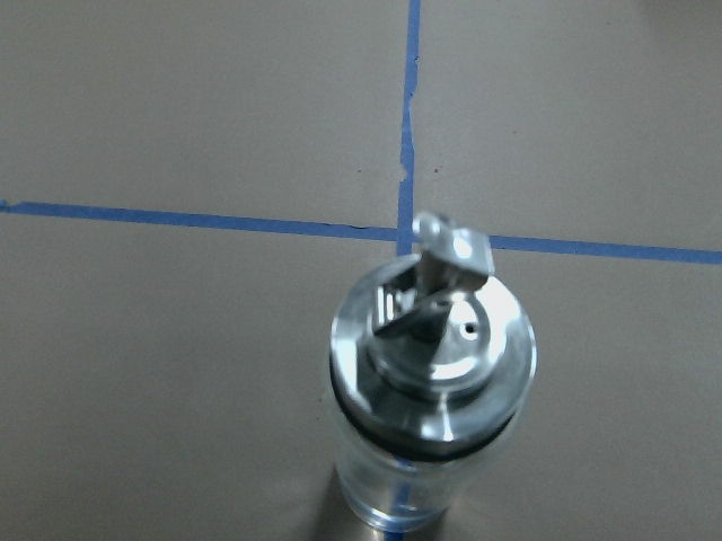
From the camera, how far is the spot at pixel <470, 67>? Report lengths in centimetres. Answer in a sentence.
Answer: Relative to the camera, the spot at pixel <470, 67> sits at a depth of 42.8 centimetres.
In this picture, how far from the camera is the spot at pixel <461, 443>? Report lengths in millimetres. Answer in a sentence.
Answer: The spot at pixel <461, 443> is at a depth of 127 millimetres.
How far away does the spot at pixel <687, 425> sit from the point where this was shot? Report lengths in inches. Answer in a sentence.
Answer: The z-distance from the camera to the spot at pixel <687, 425> is 11.4 inches.
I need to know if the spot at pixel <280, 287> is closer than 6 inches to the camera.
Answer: No
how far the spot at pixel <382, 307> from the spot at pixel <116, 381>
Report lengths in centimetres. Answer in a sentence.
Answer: A string stretched from the spot at pixel <382, 307> to the spot at pixel <116, 381> would measure 22.2 centimetres.
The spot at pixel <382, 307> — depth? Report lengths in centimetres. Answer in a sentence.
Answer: The distance from the camera to the spot at pixel <382, 307> is 12.6 centimetres.
